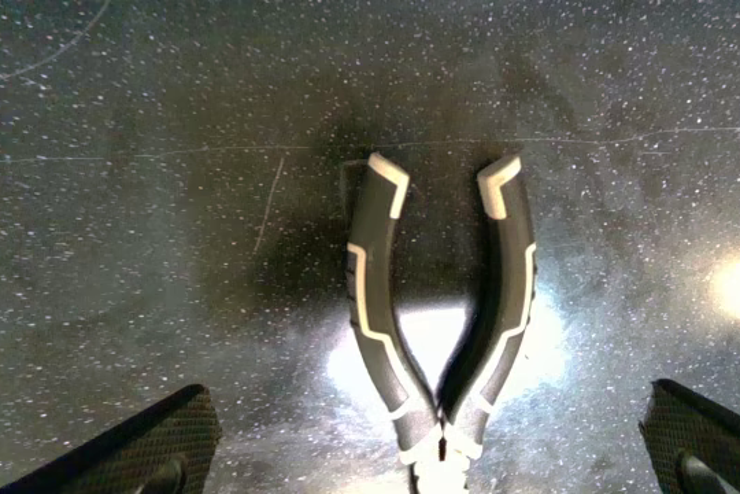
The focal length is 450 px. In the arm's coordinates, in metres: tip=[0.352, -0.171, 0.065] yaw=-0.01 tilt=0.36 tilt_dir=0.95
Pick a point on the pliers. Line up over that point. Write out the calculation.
Pliers: at (383, 338)
Spot straight below the gripper: (403, 347)
Gap right in the image: about -0.006 m
Gap up in the image: about 0.003 m
Image right, in the arm's axes = (cos(yaw), sin(yaw)) = (cos(-0.01), sin(-0.01)) = (1.000, -0.010)
Image up, in the arm's axes = (-sin(yaw), cos(yaw)) = (0.010, 1.000)
Move = gap right * image right + gap up * image up = -0.006 * (1.000, -0.010) + 0.003 * (0.010, 1.000) = (-0.006, 0.003) m
New position = tip + move = (0.352, -0.171) + (-0.006, 0.003) = (0.346, -0.168) m
Distance to move = sqrt((-0.006)^2 + 0.003^2) = 0.007 m
Lined up before moving (within 0.02 m)? 0.007 < 0.02, so yes
